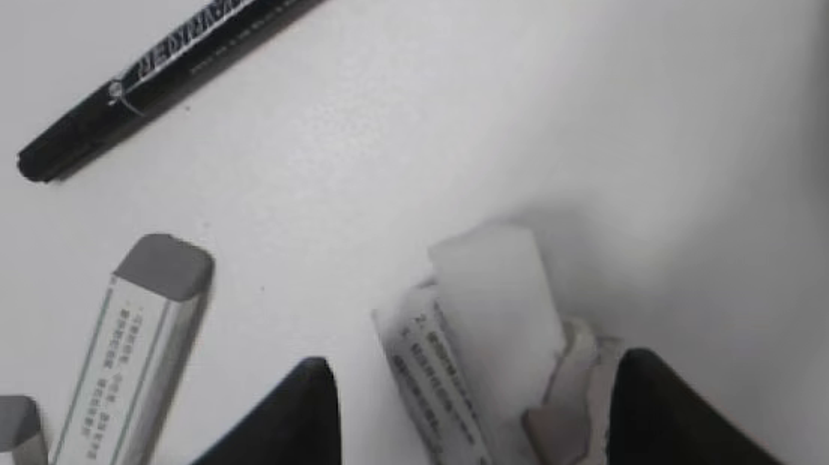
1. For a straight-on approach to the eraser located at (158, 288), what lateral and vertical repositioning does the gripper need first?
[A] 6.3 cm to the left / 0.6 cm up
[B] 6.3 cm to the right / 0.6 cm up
[A]
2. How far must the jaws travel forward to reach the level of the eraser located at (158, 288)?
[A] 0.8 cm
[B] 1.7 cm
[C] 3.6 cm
[C]
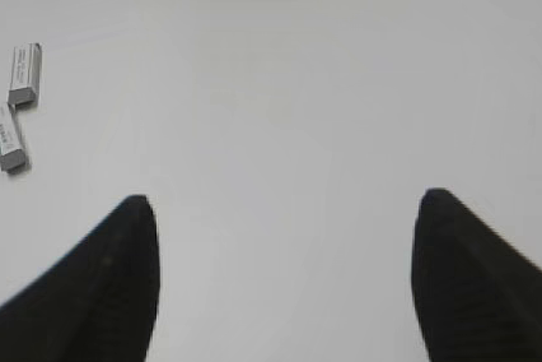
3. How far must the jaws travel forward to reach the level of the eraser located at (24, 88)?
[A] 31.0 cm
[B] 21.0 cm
[A]
